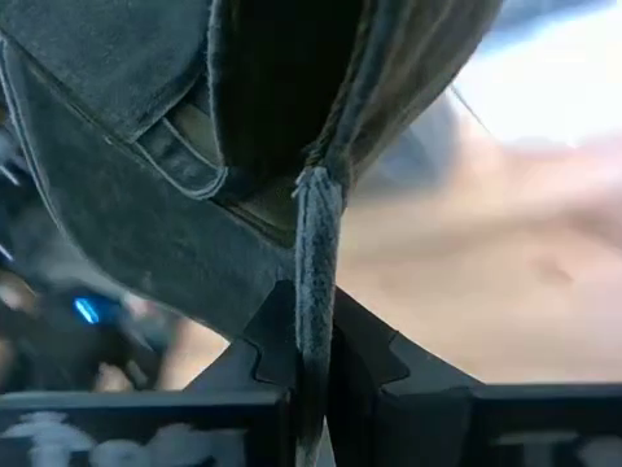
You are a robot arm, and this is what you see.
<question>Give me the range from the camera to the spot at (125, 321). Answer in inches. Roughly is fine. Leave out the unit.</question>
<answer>24</answer>
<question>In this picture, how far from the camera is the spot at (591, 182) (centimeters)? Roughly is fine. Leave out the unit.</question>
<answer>37</answer>
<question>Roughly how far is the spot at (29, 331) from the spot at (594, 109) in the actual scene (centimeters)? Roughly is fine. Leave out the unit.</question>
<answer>67</answer>
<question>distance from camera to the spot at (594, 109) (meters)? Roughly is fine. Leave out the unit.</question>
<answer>0.40</answer>
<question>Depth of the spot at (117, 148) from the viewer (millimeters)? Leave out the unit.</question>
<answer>150</answer>
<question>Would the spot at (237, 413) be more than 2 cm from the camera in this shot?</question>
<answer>yes</answer>
